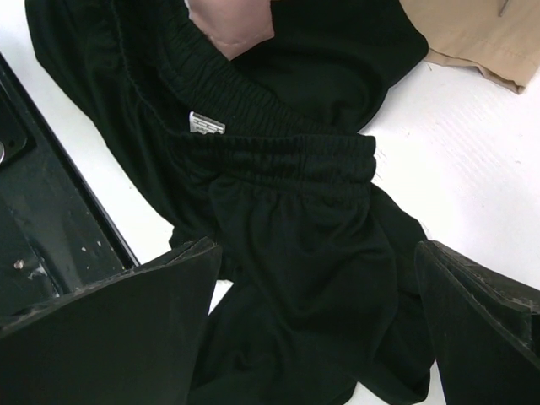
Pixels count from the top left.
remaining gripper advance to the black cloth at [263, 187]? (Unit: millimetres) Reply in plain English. Only counting the approach direction, the black cloth at [263, 187] is forward of the fingertip plane by 93 mm.
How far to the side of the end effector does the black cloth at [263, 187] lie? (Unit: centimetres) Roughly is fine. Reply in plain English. The left/right displacement of the black cloth at [263, 187] relative to the tool tip is 4 cm left.
